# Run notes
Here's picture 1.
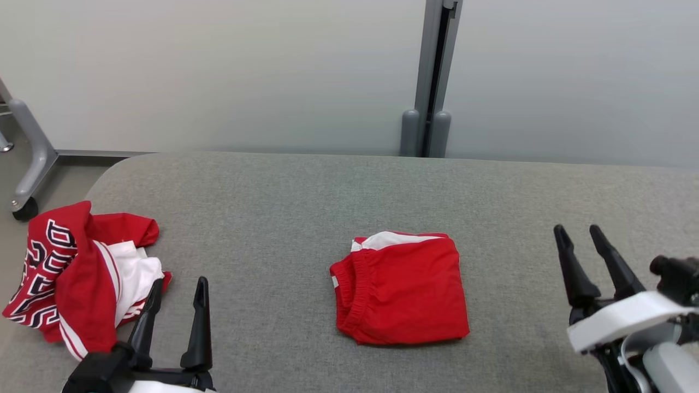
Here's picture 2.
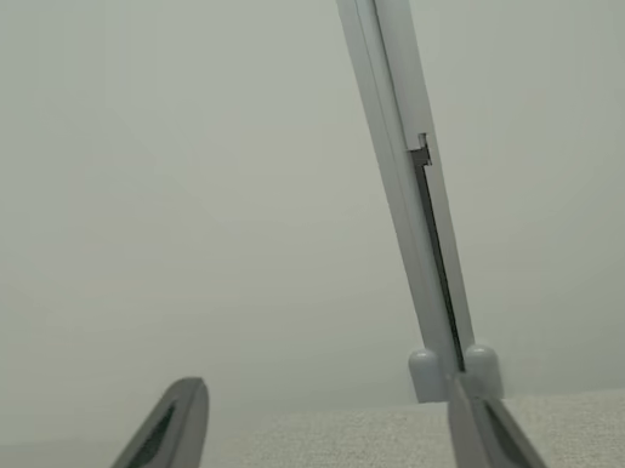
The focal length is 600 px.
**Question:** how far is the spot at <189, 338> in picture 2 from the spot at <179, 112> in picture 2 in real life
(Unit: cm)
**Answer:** 31.6

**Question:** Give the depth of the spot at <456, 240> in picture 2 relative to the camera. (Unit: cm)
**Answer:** 69.3

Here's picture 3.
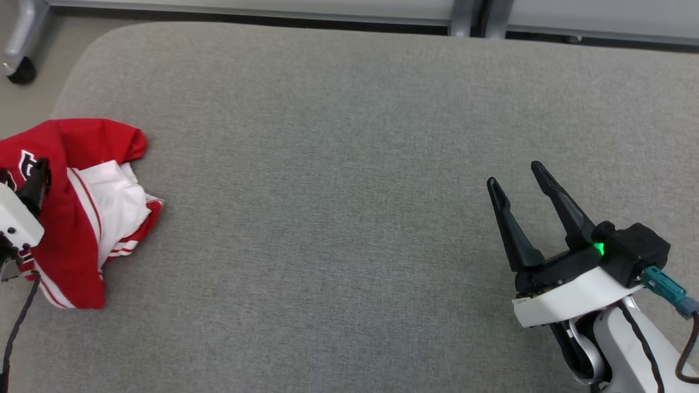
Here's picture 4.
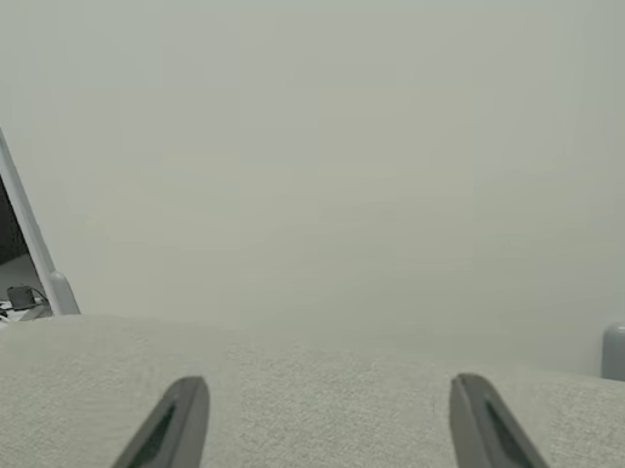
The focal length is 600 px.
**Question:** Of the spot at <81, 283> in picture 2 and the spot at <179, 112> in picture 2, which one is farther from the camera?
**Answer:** spot at <81, 283> in picture 2

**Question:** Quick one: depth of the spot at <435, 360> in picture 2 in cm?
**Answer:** 75.1

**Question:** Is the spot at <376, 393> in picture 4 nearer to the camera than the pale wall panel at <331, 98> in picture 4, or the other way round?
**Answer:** spot at <376, 393> in picture 4

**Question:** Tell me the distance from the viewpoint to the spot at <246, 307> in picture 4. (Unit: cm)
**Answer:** 90.7

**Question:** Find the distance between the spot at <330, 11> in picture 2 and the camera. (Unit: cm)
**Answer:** 65.7

